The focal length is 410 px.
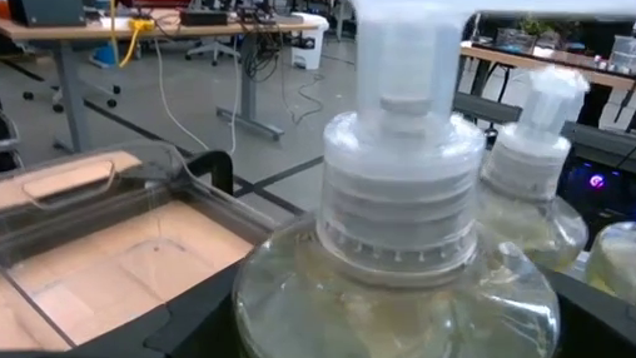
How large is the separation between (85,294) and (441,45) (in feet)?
1.284

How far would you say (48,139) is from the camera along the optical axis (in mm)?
2536

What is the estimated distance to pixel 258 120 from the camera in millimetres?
3221

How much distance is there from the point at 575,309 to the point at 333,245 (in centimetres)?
4.6

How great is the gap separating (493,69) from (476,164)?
3.098 m

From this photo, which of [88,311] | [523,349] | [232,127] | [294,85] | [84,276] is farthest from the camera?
[294,85]

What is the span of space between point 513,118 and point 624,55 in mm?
605

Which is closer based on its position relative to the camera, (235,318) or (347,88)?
(235,318)

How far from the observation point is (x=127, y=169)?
19.70 inches

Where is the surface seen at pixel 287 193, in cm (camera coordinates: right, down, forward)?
(-17.0, 8.4, 230.0)

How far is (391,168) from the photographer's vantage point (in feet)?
0.220

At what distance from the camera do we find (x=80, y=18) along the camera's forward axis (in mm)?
1819

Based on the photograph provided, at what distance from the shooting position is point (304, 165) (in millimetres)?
2632

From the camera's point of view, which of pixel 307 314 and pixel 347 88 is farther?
pixel 347 88

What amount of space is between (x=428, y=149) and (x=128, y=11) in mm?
2494

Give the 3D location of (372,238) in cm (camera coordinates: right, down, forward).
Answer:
(1.0, 1.1, 7.2)

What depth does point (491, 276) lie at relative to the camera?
7.8 cm

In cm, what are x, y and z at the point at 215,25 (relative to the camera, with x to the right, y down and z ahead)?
(-56.8, -85.7, 232.1)

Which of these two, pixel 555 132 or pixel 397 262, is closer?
pixel 397 262

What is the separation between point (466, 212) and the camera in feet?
0.238

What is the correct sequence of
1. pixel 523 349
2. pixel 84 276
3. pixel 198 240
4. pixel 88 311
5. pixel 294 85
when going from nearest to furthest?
1. pixel 523 349
2. pixel 88 311
3. pixel 84 276
4. pixel 198 240
5. pixel 294 85

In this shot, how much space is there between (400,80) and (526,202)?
106mm

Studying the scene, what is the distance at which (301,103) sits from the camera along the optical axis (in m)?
3.738
